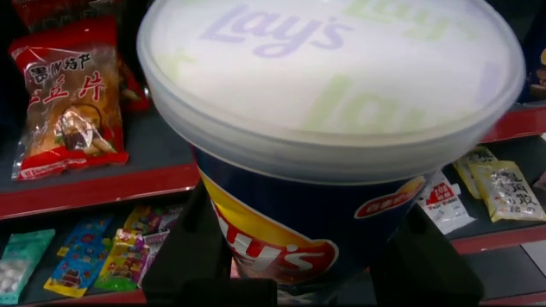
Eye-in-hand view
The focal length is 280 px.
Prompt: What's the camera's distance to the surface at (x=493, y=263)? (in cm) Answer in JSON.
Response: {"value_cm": 101.0}

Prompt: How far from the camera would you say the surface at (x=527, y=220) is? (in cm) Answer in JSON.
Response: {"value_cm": 69.9}

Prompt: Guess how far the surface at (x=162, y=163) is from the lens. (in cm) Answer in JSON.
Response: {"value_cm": 41.6}

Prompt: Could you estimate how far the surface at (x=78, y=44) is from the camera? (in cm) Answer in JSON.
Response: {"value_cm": 47.5}

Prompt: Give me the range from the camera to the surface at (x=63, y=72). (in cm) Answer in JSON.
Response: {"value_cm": 46.5}

